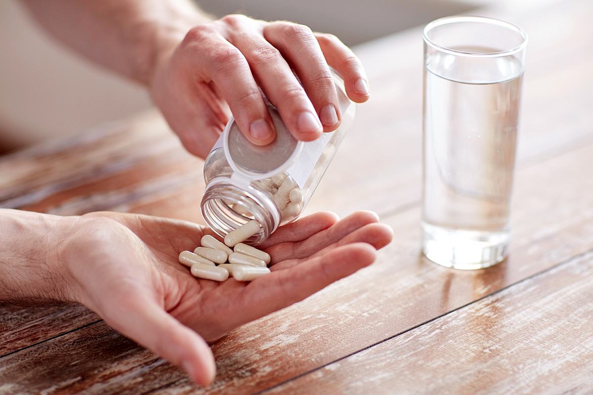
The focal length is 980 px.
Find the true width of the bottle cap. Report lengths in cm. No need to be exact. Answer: approximately 4 cm
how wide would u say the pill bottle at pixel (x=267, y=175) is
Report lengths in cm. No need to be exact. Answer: approximately 7 cm
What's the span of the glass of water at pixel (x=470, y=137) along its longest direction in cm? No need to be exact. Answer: approximately 14 cm
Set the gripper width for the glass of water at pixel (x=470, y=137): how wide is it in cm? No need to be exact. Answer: approximately 5 cm
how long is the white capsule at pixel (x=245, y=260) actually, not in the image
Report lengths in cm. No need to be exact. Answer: approximately 2 cm
